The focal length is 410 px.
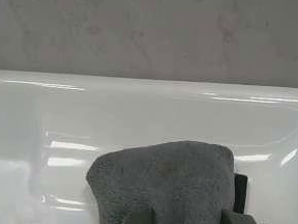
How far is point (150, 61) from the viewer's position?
0.311m

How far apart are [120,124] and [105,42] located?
2.48 inches

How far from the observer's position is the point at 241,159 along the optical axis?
281 mm

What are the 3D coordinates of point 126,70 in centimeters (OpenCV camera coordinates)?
(-1.7, -3.2, 31.5)

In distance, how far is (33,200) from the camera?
0.286 m

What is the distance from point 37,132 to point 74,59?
2.43 inches

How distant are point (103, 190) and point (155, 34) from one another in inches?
4.91

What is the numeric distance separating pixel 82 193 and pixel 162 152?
7.2 centimetres

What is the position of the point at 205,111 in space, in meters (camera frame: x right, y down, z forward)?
(0.041, 0.000, 0.294)

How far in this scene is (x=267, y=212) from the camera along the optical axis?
0.255 m

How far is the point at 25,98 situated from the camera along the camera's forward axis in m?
0.306

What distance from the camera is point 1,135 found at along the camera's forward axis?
31.5 cm

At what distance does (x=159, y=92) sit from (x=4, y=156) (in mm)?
132

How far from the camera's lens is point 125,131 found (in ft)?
0.977

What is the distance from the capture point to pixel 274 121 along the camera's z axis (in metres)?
0.286

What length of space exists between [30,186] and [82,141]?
0.050 metres

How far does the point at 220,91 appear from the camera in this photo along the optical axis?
29.9cm

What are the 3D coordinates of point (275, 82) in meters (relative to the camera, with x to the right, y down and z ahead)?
(0.099, -0.023, 0.312)
